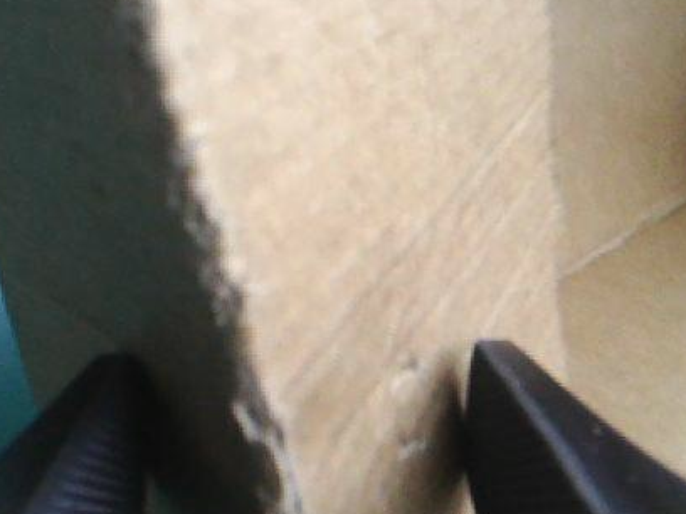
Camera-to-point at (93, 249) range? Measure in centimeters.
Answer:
The depth is 10.6 centimetres.
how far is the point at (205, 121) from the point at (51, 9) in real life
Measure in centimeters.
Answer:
Around 2.2 centimetres.
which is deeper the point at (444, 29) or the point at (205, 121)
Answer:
the point at (444, 29)
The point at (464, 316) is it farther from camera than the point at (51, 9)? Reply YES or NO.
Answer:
YES
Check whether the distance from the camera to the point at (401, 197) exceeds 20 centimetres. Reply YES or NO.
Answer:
NO
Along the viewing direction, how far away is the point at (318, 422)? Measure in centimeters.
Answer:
9.9 centimetres from the camera.
